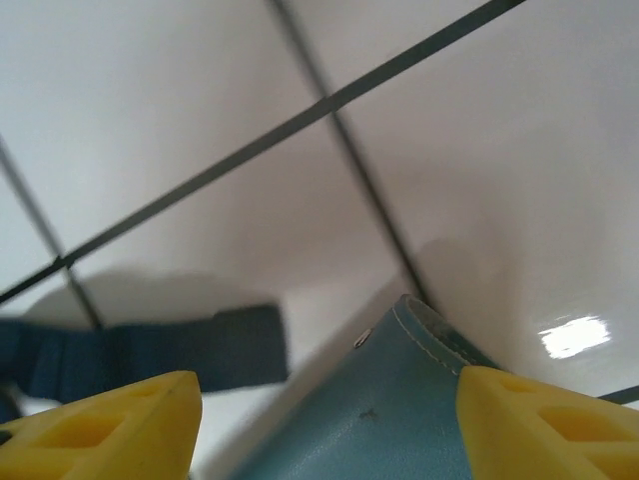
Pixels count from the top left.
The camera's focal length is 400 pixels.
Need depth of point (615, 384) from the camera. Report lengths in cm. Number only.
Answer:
10.0
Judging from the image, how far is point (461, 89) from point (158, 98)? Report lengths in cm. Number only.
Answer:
8.1
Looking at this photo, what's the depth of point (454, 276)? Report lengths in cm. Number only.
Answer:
10.3
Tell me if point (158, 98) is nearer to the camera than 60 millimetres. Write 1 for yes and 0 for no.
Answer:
0
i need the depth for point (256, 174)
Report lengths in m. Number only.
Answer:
0.108
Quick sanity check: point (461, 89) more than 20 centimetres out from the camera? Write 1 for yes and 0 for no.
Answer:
0
